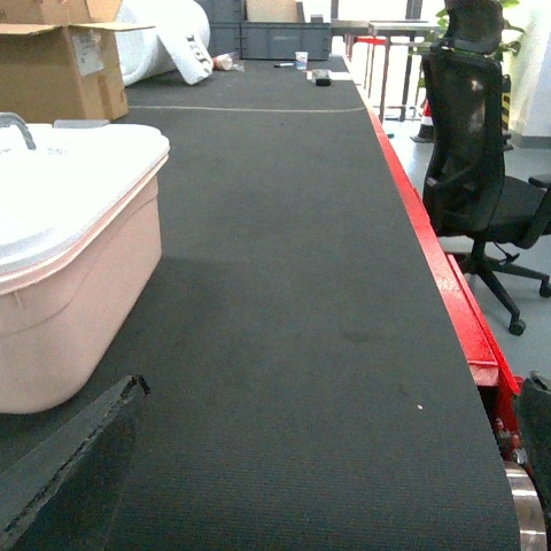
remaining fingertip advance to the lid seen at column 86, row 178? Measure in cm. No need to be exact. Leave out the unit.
29
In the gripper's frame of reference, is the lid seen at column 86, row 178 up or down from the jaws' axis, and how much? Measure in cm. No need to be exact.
4 down
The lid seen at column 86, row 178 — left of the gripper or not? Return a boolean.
True
